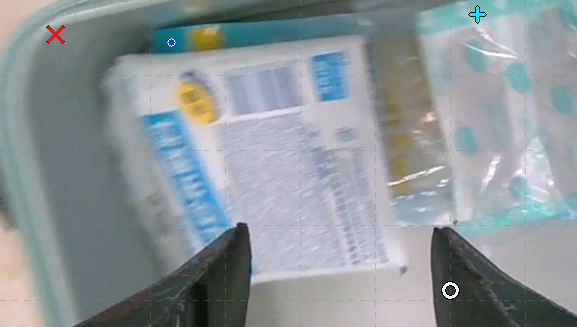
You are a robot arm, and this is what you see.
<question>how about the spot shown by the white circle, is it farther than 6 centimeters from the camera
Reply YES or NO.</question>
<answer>YES</answer>
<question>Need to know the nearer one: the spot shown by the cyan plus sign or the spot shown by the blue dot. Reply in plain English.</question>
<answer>The spot shown by the cyan plus sign is nearer the lens.</answer>
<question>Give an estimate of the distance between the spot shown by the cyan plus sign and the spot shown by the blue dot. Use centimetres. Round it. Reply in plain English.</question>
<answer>roughly 12 centimeters</answer>
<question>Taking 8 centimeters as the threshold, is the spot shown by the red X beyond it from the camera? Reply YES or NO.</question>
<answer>YES</answer>
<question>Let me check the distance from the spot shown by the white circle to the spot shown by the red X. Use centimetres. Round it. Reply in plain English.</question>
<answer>Straight line: 15 centimeters.</answer>
